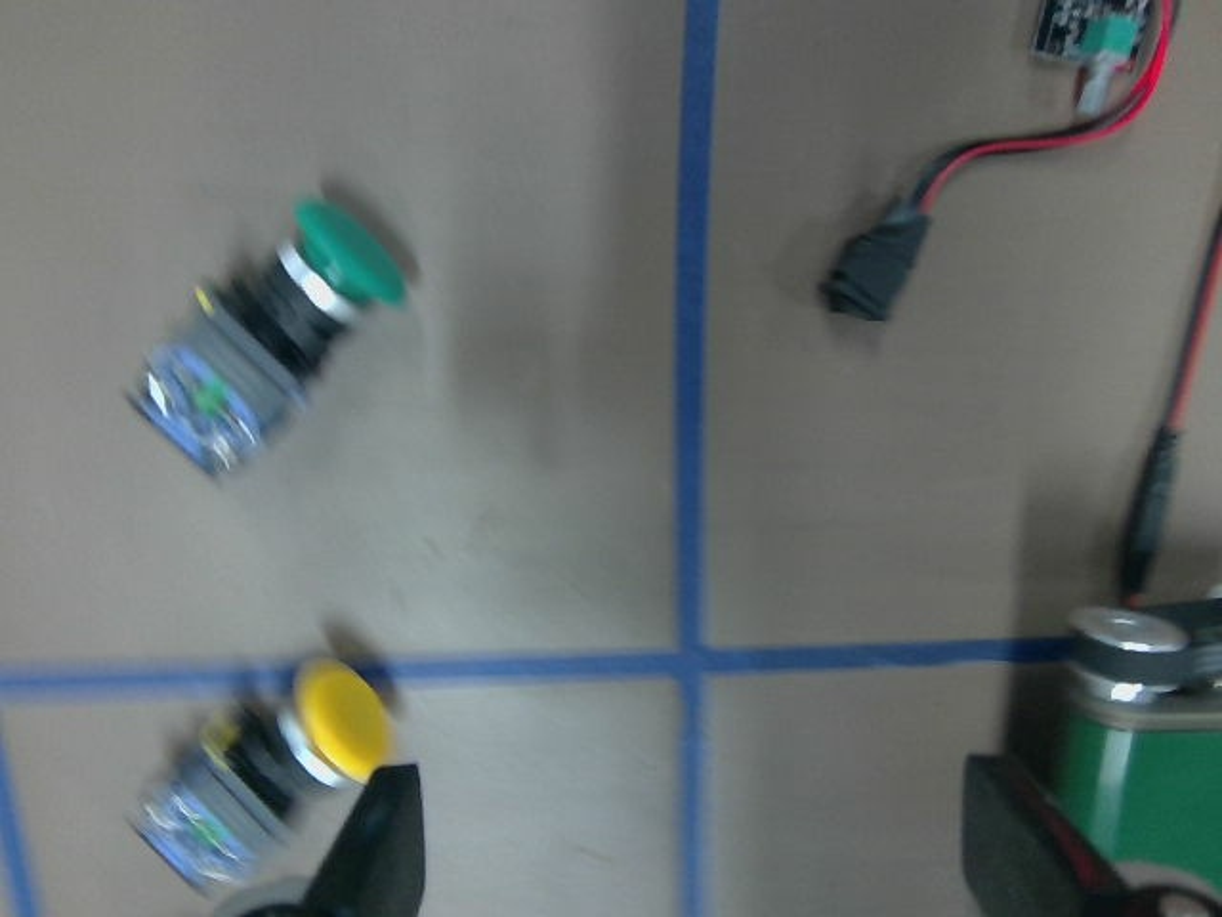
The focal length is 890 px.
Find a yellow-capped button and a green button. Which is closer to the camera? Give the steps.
Yellow-capped button: pixel (340, 711), depth ≈ 28.2 cm
Green button: pixel (350, 258), depth ≈ 25.0 cm
Compare the depths: 25.0 < 28.2
Closer: green button
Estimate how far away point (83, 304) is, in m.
0.27
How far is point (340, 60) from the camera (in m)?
0.26
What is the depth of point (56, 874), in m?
0.32
